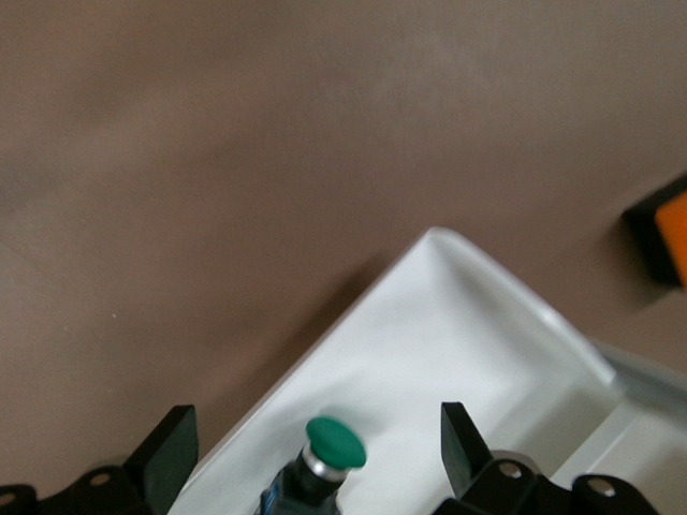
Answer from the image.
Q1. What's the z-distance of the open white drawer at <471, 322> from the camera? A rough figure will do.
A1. Maybe 26 centimeters.

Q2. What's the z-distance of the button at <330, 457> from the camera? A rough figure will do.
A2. Maybe 22 centimeters.

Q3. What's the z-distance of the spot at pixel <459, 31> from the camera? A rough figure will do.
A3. Maybe 31 centimeters.

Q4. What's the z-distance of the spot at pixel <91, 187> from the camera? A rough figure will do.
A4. Maybe 29 centimeters.

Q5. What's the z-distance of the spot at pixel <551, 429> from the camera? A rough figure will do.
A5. Maybe 24 centimeters.

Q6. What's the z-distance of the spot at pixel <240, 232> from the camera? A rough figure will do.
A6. Maybe 31 centimeters.

